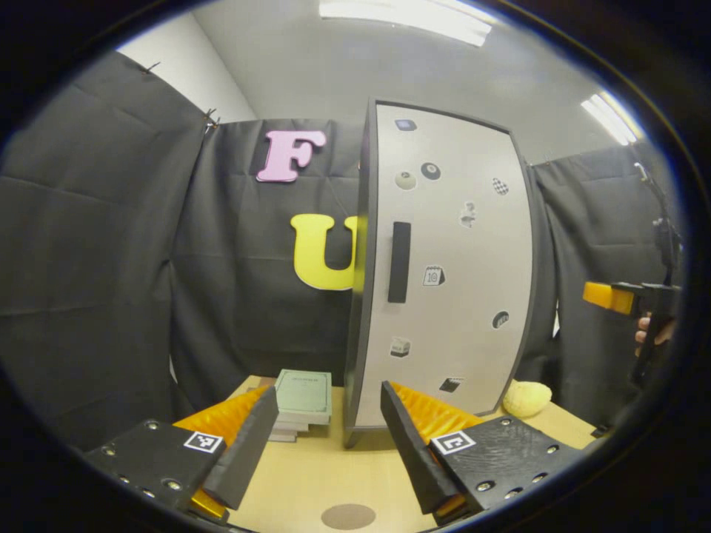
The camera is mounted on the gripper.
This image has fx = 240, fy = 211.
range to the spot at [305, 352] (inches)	34.3
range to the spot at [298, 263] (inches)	35.0
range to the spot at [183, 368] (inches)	29.5
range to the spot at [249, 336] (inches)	33.2
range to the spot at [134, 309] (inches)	21.8
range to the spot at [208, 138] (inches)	34.7
